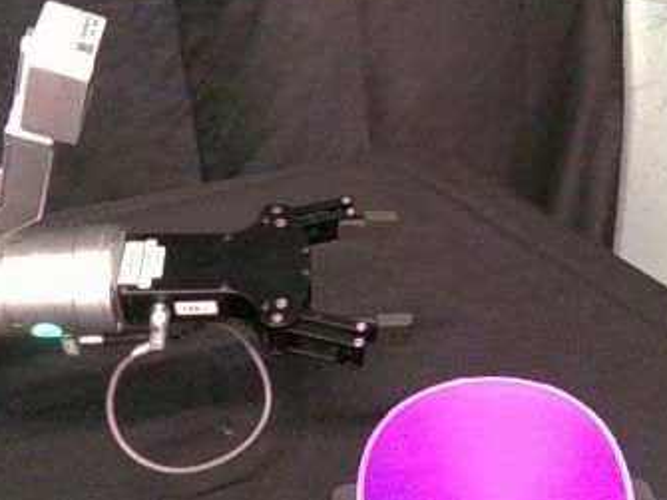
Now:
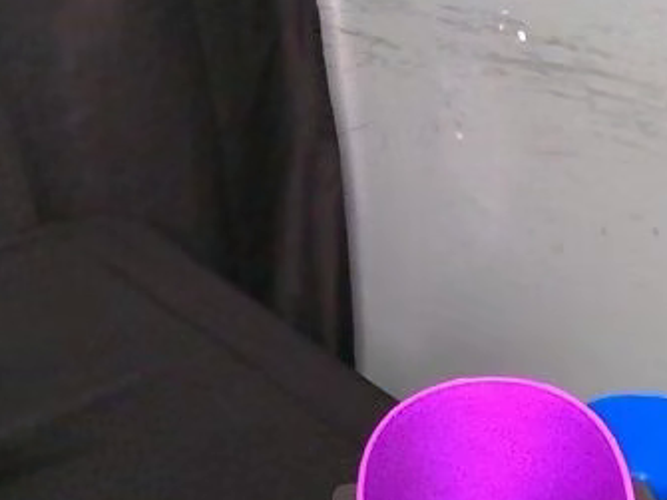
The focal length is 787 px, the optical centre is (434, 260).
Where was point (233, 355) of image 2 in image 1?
[558, 264]
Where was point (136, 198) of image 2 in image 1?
[446, 135]
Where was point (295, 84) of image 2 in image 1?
[591, 43]
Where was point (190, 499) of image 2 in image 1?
[545, 363]
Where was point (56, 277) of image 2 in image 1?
[394, 192]
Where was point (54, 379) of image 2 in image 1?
[414, 266]
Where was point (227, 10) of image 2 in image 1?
out of view
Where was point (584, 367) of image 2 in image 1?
out of view
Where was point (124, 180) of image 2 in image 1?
[439, 118]
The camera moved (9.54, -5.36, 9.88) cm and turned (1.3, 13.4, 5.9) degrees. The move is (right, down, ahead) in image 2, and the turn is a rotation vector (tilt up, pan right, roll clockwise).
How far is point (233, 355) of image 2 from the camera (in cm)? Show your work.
Same point in image 1: (558, 264)
Lens distortion: small
With the camera's turn undone = (558, 264) rotated by (-1.3, -13.4, -5.9) degrees = (374, 279)
Disparity in x = 374 - 233 = 141 px
Pixels from centre = 374 - 434 = -60 px
Depth = (focal length · move right - pixels from centre · move ahead) / disparity = (787 · 9.54 - (-60) · 9.88) / 141 = (7507.98 - (-592.8)) / 141 = 8100.78 / 141 = 57.5 cm
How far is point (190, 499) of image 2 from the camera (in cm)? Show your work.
Same point in image 1: (545, 363)
Lens distortion: small
With the camera's turn undone = (545, 363) rotated by (-1.3, -13.4, -5.9) degrees = (371, 378)
Disparity in x = 371 - 190 = 181 px
Pixels from centre = 371 - 434 = -63 px
Depth = (focal length · move right - pixels from centre · move ahead) / disparity = (787 · 9.54 - (-63) · 9.88) / 181 = (7507.98 - (-622.44)) / 181 = 8130.42 / 181 = 44.9 cm
